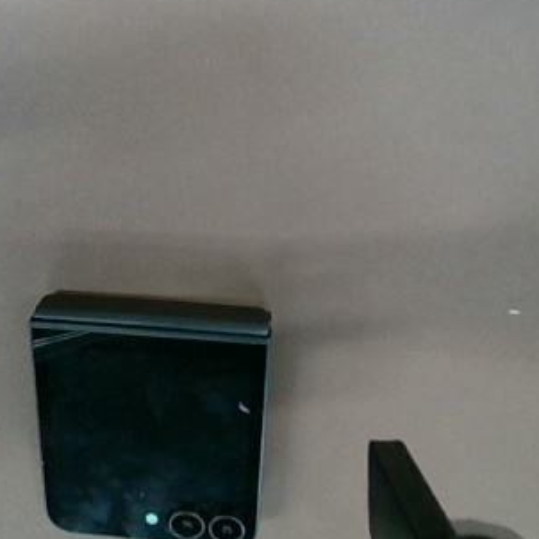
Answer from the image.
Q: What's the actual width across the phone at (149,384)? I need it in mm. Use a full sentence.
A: The phone at (149,384) has a width of 68 millimeters.
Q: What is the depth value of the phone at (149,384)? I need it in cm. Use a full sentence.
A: The z-distance from the camera to the phone at (149,384) is 20.4 centimeters.
